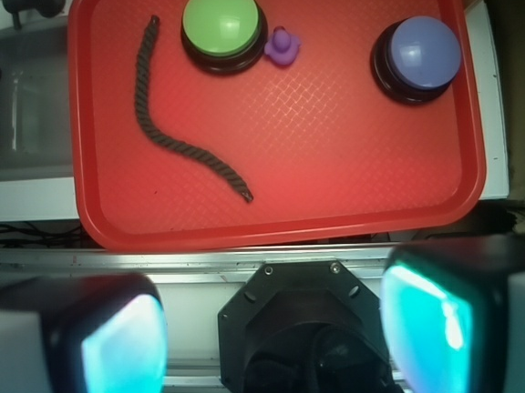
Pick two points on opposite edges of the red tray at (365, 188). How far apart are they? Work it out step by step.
True size: about 40.9 cm
Opposite edges: (71, 112), (475, 85)
Size in pixels = sqrt((475 - 71)^2 + (112 - 85)^2) = 405 px
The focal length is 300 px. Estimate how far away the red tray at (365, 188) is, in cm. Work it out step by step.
Distance from the camera = focal length * true size / size in pixels = 300 * 40.9 / 405 = 30.3 cm
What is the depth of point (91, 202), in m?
0.288
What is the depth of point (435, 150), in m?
0.303
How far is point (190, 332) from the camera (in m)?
0.287
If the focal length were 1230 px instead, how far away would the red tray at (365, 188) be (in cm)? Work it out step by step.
Distance from the camera = focal length * true size / size in pixels = 1230 * 40.9 / 405 = 124.2 cm
